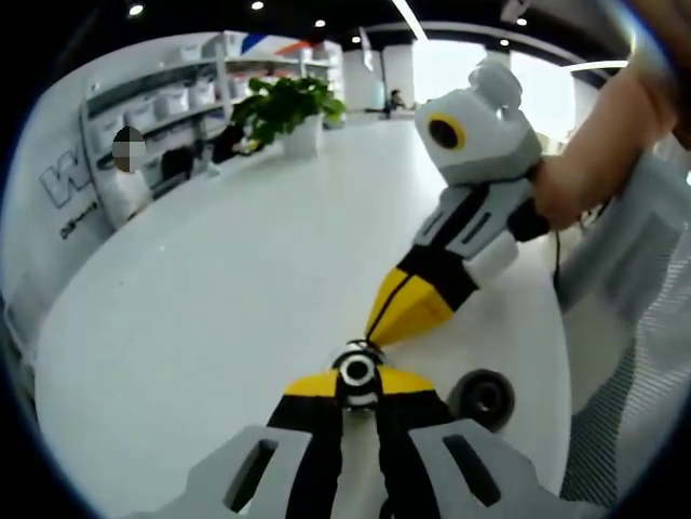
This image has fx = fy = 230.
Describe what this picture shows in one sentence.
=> Two grippers with yellow and black tips meet at a small ring-shaped metal part above a white table, with a similar dark round part beside them and a potted plant and shelves in the background.
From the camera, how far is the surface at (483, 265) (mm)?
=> 101
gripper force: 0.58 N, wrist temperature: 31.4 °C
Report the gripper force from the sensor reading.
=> 0.58 N
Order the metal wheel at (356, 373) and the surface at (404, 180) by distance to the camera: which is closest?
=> metal wheel at (356, 373)
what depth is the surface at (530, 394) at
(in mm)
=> 104
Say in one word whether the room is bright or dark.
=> Bright
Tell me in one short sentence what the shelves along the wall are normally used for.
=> They are used for storing and organising items.
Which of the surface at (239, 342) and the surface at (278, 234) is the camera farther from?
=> surface at (278, 234)
